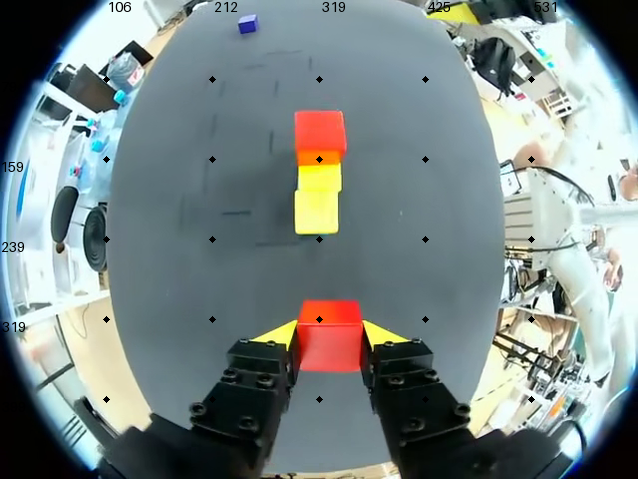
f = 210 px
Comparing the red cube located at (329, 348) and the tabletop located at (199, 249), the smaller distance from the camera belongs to the red cube.
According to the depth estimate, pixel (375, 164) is 24 cm from the camera.
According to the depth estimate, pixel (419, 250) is 25 cm from the camera.
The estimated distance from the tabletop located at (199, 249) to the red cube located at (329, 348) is 20 cm.
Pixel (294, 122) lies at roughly 23 cm from the camera.
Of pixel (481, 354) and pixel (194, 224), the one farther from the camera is pixel (481, 354).
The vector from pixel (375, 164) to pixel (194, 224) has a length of 23 cm.
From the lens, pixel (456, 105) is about 26 cm away.
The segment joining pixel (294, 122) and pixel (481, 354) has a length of 49 cm.
